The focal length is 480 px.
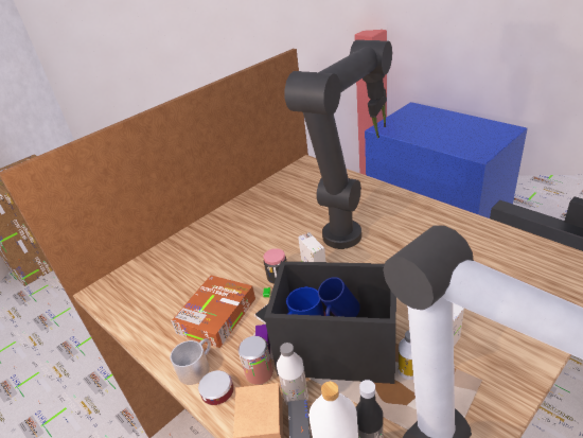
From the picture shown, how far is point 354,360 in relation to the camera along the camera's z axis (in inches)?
44.80

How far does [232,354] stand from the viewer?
4.287 ft

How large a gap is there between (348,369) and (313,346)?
11.4 cm

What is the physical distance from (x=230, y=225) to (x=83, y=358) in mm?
1325

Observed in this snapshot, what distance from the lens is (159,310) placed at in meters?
1.486

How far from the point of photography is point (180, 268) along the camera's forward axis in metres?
1.640

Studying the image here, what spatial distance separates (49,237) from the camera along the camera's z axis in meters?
1.475

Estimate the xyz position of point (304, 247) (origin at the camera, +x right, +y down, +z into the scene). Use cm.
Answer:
(3.9, 8.7, 142.6)

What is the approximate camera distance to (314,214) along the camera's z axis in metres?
1.807

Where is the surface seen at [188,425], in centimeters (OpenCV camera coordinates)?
(-46.4, 92.8, 211.9)

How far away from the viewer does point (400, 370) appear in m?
1.175

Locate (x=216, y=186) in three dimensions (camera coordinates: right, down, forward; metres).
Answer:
(-0.292, -0.126, 1.885)

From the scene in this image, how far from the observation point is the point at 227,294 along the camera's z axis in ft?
4.672

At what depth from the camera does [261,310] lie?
1.418m

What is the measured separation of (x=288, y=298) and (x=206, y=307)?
31.3 cm

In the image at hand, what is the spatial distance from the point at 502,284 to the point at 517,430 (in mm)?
536
